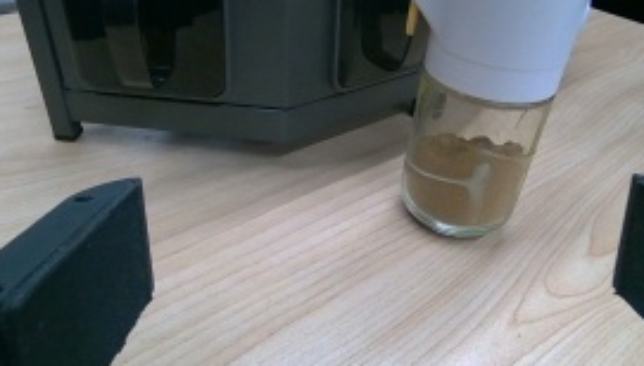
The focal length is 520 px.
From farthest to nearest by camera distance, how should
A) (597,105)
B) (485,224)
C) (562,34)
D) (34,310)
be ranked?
(597,105), (485,224), (562,34), (34,310)

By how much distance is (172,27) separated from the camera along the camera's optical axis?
284 mm

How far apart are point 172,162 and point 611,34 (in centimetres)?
55.9

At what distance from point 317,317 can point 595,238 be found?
0.174 m

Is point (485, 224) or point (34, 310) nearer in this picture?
point (34, 310)

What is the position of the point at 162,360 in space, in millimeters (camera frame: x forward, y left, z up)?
(214, 65, -73)

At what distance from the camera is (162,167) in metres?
0.327

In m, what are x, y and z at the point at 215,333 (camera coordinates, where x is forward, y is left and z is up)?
(0.227, 0.047, -0.066)

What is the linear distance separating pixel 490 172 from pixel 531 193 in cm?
8.6

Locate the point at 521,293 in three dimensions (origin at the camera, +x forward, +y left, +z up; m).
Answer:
(0.259, -0.100, -0.055)

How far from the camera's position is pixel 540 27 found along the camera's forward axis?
217mm

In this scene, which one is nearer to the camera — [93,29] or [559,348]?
[559,348]

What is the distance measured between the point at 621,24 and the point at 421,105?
542mm

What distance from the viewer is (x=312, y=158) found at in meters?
0.347

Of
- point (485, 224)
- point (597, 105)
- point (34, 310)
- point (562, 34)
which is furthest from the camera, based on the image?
point (597, 105)

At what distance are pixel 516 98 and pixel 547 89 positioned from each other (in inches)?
0.68

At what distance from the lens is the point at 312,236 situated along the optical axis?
0.283 m

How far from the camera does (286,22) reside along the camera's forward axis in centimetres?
28.1

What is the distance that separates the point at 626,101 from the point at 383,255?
0.322 meters

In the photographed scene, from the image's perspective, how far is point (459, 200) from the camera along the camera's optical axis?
27.0 centimetres

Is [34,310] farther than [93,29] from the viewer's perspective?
No

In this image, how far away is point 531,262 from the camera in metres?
0.277

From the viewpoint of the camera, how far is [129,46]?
273 mm
